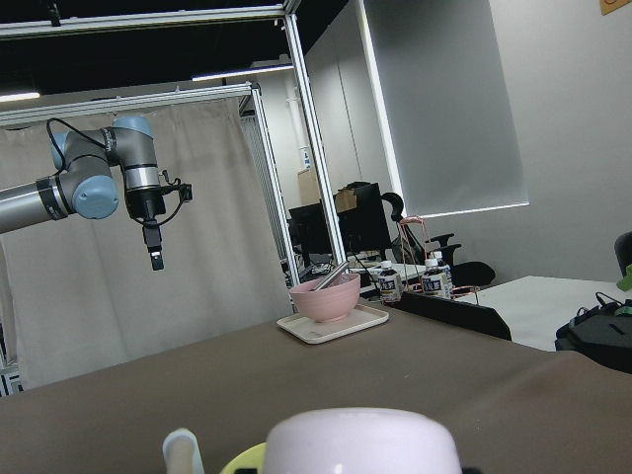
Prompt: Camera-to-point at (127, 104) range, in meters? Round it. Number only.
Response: 1.8

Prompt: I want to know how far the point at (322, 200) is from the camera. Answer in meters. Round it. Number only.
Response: 1.4

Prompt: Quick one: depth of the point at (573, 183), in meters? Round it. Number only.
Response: 2.8

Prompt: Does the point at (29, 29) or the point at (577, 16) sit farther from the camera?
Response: point at (577, 16)

